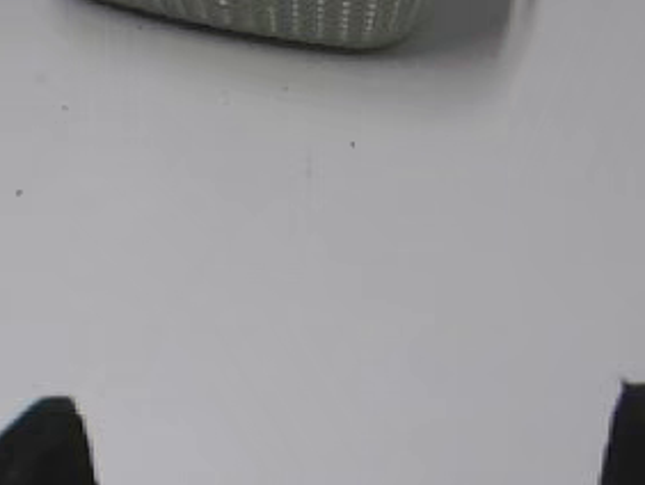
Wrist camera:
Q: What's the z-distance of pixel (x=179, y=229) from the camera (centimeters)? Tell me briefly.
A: In this image, the depth of pixel (x=179, y=229) is roughly 42.7 cm.
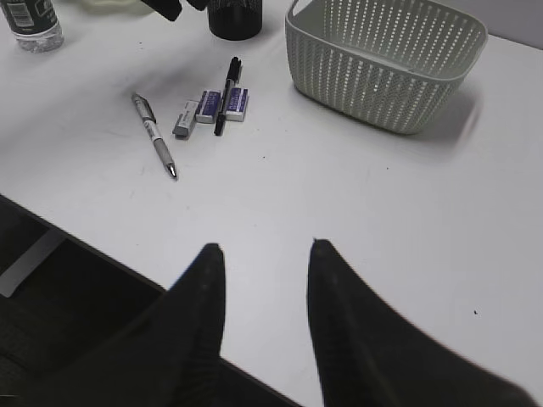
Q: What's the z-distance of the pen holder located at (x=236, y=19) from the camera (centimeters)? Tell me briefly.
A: In this image, the depth of the pen holder located at (x=236, y=19) is roughly 55.9 cm.
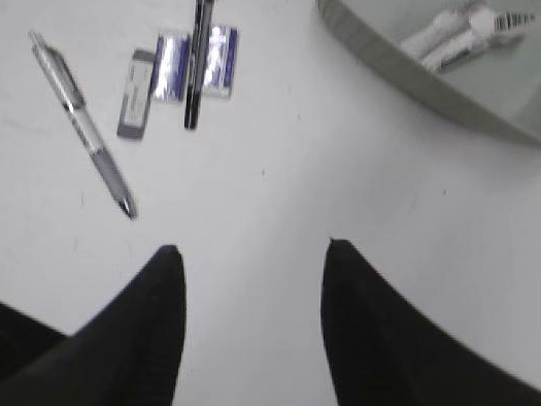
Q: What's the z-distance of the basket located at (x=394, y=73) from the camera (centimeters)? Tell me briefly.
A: In this image, the depth of the basket located at (x=394, y=73) is roughly 32.5 cm.
